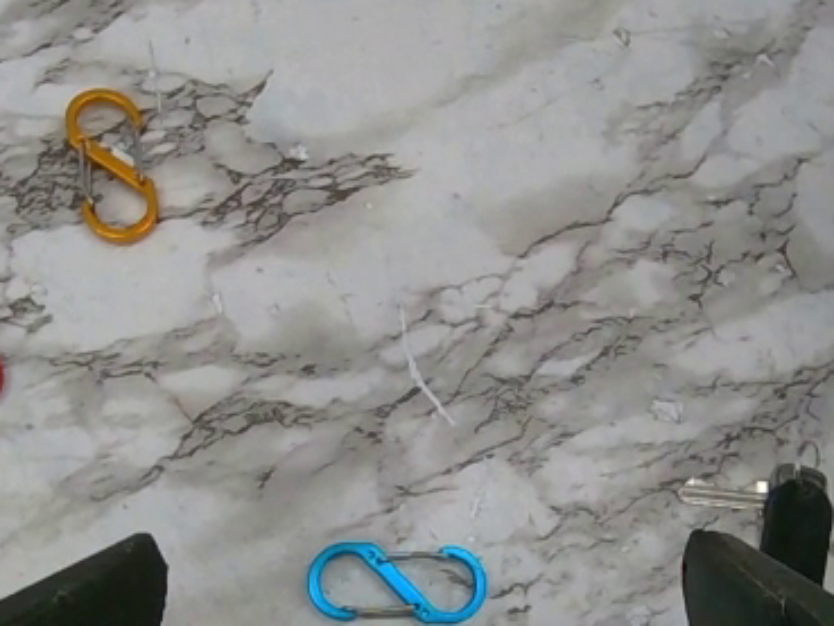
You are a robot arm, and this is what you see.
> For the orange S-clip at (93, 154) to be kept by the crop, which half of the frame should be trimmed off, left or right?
right
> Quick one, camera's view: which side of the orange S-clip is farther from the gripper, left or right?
left
